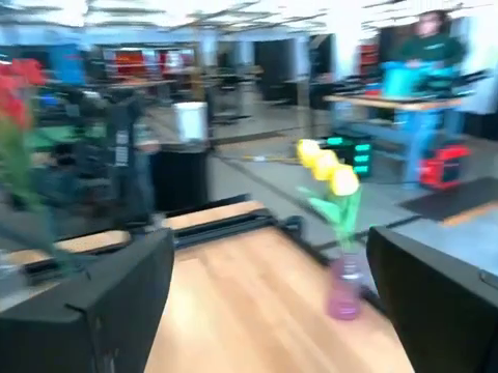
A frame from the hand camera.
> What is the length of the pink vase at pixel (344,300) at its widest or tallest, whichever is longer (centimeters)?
12.0 centimeters
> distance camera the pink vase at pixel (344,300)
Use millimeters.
608 millimeters
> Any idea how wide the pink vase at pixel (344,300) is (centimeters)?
5.1 centimeters
